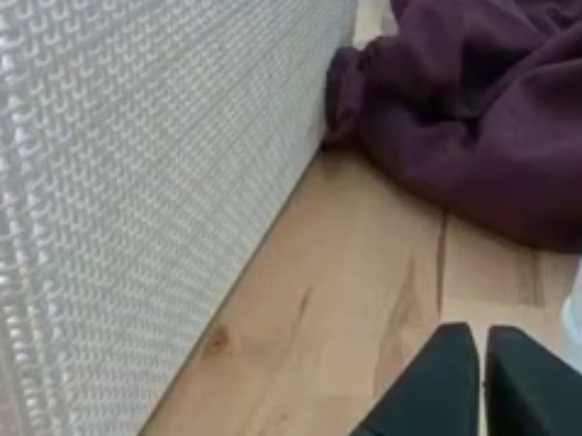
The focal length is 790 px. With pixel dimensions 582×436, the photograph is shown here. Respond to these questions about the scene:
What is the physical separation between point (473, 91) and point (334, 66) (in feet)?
0.329

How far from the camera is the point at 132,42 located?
0.208 m

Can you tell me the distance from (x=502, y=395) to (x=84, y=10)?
0.134 meters

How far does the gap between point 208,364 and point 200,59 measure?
0.420 feet

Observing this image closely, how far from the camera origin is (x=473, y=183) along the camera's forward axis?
1.366 ft

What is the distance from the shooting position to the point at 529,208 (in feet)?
1.321

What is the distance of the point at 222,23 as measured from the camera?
0.265m

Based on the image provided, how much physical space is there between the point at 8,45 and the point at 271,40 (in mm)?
174

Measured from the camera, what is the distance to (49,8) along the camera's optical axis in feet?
0.555

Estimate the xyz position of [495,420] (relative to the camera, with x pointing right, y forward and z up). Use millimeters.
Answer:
(25, 92, -24)

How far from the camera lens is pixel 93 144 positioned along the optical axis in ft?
0.666

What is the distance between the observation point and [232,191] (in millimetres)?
328

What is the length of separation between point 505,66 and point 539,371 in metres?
0.442

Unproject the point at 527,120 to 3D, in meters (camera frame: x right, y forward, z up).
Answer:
(0.136, 0.441, 0.056)

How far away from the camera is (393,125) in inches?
18.25

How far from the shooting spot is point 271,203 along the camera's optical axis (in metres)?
0.391

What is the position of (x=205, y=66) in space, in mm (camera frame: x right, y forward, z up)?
(-26, 260, 48)

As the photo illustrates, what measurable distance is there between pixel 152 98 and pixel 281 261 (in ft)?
0.541
